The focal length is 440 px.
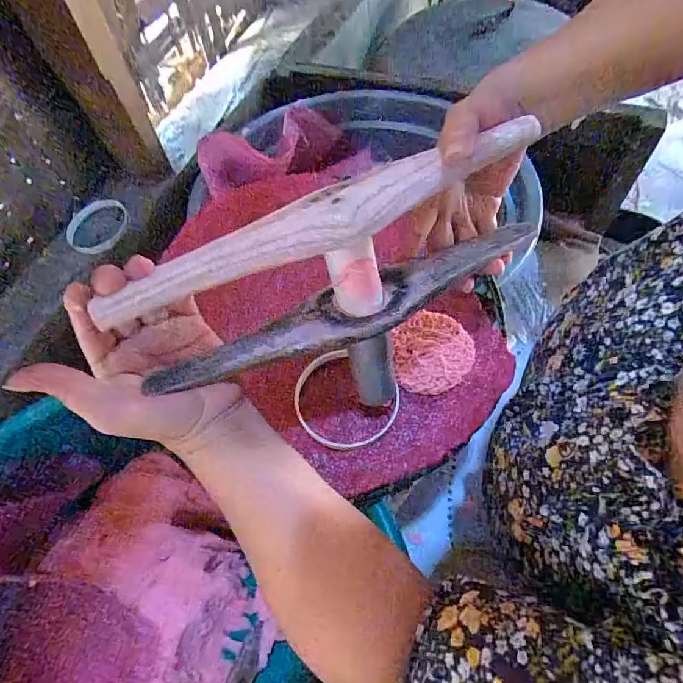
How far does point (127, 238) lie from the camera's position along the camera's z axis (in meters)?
0.650

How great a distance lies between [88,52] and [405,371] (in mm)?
508

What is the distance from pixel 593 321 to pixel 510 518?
140 mm

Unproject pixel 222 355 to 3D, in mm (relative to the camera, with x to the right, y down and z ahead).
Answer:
(-77, 9, 281)

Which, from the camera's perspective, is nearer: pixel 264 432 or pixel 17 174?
pixel 264 432

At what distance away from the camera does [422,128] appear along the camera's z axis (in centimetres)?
63.8

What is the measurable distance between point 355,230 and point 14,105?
0.524m

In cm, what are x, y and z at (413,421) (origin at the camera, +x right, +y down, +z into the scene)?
(6.1, 6.8, 36.9)

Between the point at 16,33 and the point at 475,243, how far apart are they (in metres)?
0.535

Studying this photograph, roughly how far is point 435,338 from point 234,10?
84.6 centimetres

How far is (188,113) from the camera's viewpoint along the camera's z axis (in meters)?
0.764

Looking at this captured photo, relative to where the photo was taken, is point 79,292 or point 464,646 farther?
point 79,292

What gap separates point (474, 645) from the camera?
0.197 meters

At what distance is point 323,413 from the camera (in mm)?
376

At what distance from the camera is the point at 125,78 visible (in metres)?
0.551

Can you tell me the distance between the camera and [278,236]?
0.803 ft

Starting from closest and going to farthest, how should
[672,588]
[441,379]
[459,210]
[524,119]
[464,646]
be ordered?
[672,588]
[464,646]
[524,119]
[459,210]
[441,379]

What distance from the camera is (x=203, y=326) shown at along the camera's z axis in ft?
0.986

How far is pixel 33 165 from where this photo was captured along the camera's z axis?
55.3cm

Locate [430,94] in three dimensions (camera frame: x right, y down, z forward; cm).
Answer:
(12.5, -34.6, 61.0)

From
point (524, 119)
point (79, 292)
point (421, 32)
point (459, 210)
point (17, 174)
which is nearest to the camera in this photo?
point (79, 292)

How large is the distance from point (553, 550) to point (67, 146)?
2.238 ft

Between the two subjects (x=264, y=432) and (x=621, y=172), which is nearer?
(x=264, y=432)
